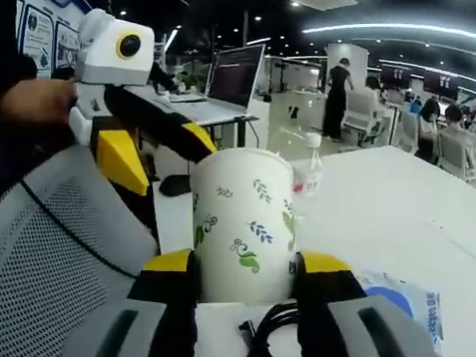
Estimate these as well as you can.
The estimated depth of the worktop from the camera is 17.2 inches.
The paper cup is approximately 2.1 inches in width.
